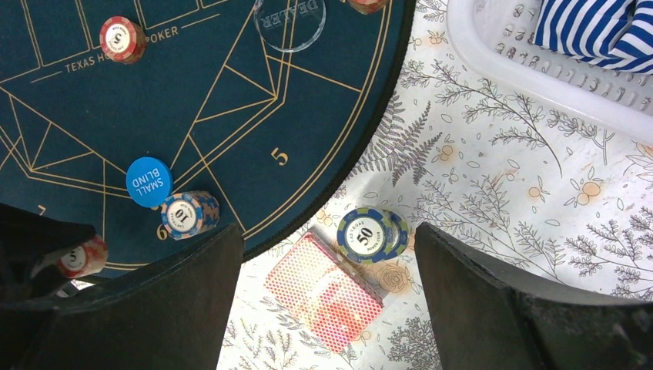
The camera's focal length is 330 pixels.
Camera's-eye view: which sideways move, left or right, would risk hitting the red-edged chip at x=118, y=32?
left
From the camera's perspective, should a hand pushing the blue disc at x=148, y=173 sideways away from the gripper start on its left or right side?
right
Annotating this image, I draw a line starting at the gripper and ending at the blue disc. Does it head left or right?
left
